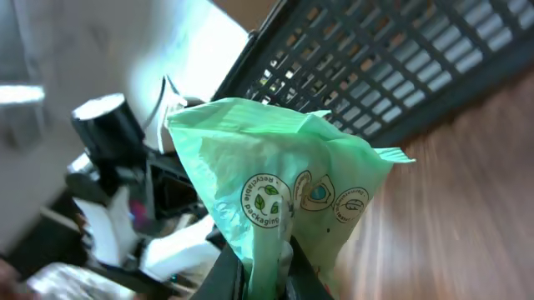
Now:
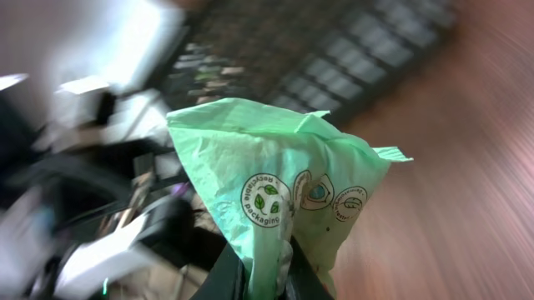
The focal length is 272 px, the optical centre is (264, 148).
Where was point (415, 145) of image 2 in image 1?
[509, 170]
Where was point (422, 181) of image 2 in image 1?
[517, 210]
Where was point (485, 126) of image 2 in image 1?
out of view
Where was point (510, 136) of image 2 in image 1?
out of view
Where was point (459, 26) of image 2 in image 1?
out of view
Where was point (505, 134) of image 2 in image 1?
out of view
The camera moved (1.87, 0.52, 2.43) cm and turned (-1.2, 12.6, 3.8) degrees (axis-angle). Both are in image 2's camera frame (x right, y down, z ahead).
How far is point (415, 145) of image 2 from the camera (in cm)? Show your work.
In image 1: (509, 170)
Lens distortion: small
Corrected for the turn = (509, 170) rotated by (1.2, -12.6, -3.8) degrees = (418, 149)
Parallax in y = 149 - 145 = 4 px, too small to triangulate
Depth by eye ~ 28.9 cm
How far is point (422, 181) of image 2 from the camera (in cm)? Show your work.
In image 1: (517, 210)
Lens distortion: small
Corrected for the turn = (517, 210) rotated by (1.2, -12.6, -3.8) degrees = (425, 183)
Parallax in x = 425 - 422 = 3 px, too small to triangulate
Depth by eye ~ 26.2 cm
